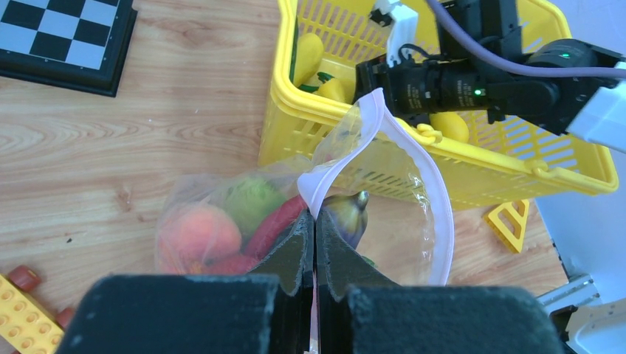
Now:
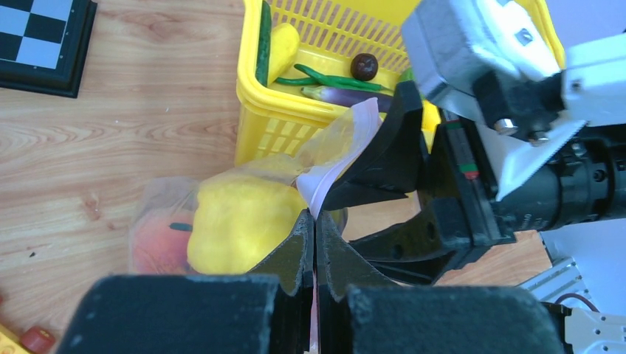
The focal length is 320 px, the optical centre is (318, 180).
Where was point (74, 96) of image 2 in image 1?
[113, 95]
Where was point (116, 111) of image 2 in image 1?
[149, 111]
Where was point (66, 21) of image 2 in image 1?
[110, 26]
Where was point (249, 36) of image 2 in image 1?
[285, 42]
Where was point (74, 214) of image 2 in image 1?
[107, 205]
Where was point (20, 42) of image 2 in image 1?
[69, 44]
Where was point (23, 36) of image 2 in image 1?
[73, 39]
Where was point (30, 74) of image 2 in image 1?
[77, 73]
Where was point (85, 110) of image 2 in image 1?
[122, 108]
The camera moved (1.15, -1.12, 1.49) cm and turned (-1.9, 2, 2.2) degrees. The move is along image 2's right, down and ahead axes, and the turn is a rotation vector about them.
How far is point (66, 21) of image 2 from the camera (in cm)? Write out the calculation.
Same point in image 1: (110, 26)
Lens distortion: small
With the camera's turn undone = (110, 26) rotated by (1.9, -2, -2.2) degrees = (84, 17)
Disparity in x = 84 − 66 = 18 px
Pixels from centre = 84 − 318 = -234 px
Depth = (focal length × move right − pixels from centre × move ahead) ÷ disparity = (320 × 1.15 − (-234) × 1.49) ÷ 18 = (368 − (-348.66)) ÷ 18 = 716.66 ÷ 18 = 39.8 cm
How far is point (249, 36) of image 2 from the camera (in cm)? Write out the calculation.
Same point in image 1: (285, 42)
Lens distortion: small
With the camera's turn undone = (285, 42) rotated by (1.9, -2, -2.2) degrees = (267, 30)
Disparity in x = 267 − 249 = 18 px
Pixels from centre = 267 − 318 = -51 px
Depth = (focal length × move right − pixels from centre × move ahead) ÷ disparity = (320 × 1.15 − (-51) × 1.49) ÷ 18 = (368 − (-75.99)) ÷ 18 = 443.99 ÷ 18 = 24.7 cm
